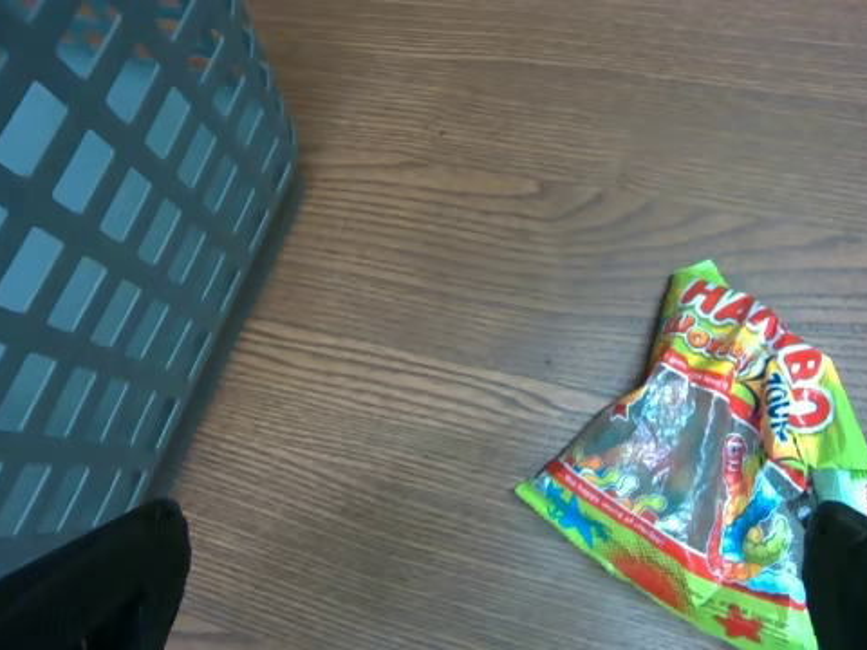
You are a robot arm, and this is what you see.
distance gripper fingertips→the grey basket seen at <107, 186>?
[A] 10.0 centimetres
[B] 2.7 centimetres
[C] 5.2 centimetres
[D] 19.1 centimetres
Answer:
D
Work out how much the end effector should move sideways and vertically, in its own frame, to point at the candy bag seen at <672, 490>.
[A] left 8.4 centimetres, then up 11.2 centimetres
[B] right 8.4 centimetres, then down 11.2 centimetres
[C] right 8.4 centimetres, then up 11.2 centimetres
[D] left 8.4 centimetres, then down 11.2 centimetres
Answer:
B
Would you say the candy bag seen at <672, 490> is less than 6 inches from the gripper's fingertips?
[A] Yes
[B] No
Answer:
B
